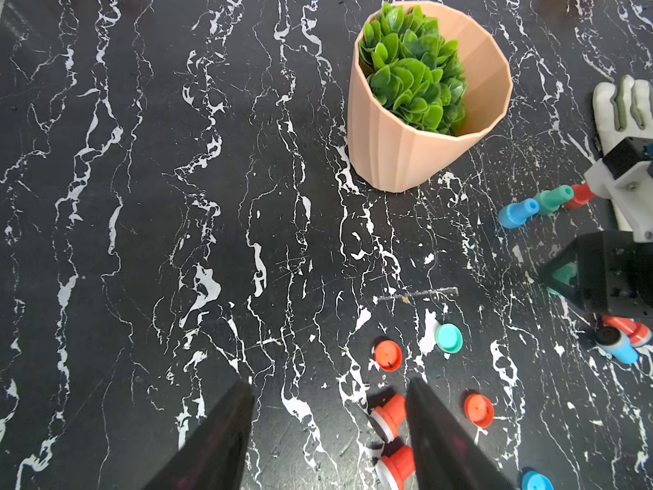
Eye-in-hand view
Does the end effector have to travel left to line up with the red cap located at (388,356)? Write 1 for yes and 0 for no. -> 0
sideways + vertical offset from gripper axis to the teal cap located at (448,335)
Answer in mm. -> Shift 118 mm to the right and 120 mm down.
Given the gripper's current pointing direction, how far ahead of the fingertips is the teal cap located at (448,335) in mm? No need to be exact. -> I'd say 145 mm.
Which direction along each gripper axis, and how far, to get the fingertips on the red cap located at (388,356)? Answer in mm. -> The TCP reaches the red cap located at (388,356) after a tool-frame translation of 55 mm to the right, 129 mm down and 129 mm forward.
